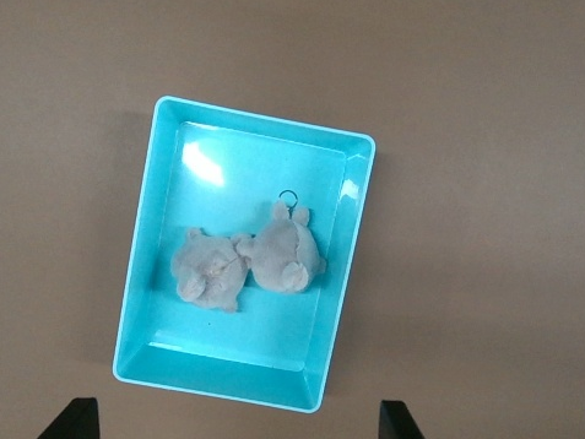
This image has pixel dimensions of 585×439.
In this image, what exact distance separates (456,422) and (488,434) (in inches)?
2.01

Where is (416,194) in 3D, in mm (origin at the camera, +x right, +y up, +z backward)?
(163, 33, -640)

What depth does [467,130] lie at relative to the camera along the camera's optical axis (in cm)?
64.1

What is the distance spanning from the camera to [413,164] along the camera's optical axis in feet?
2.090

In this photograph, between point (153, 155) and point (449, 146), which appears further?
point (449, 146)

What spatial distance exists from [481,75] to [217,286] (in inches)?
17.08

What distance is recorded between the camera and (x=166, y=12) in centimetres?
60.0

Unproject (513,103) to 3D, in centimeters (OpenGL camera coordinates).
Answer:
(28.8, 15.1, -64.4)

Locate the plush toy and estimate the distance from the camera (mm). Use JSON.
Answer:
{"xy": [283, 251], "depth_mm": 553}

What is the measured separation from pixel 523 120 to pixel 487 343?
0.997 feet

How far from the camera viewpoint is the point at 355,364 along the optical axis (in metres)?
0.645

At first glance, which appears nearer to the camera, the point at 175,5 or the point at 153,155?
the point at 153,155

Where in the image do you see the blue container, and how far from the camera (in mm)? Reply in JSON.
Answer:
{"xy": [146, 255], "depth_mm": 568}

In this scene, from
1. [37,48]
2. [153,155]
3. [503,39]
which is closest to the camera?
[153,155]

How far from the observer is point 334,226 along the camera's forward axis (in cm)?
63.1

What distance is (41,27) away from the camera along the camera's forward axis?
0.588 meters

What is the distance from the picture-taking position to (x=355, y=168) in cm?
58.4

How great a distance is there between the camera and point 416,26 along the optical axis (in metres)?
0.628

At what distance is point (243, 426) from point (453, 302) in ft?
1.095
